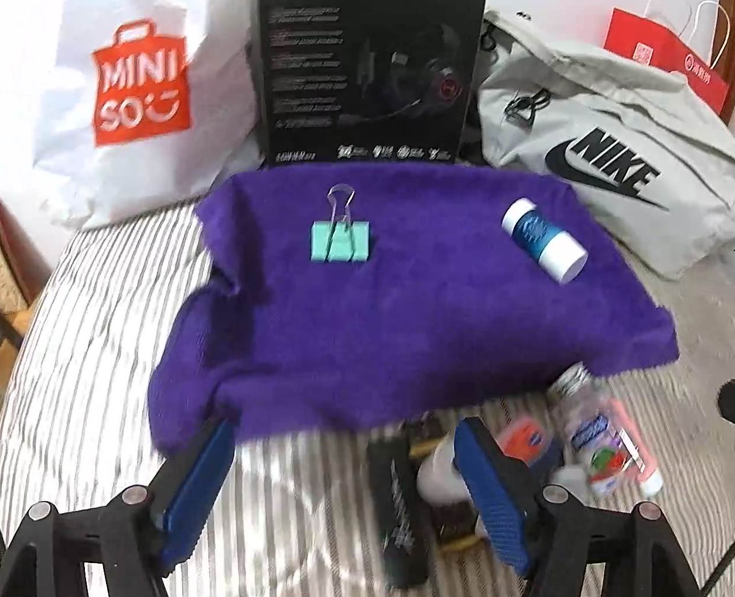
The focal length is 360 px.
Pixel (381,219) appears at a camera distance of 0.301 m.
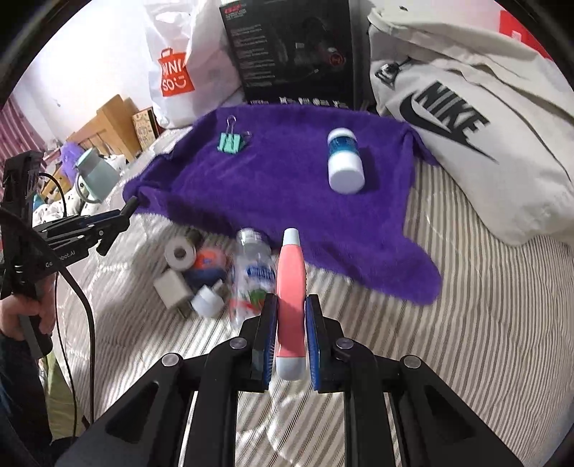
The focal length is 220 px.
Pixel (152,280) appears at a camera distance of 0.212 m.
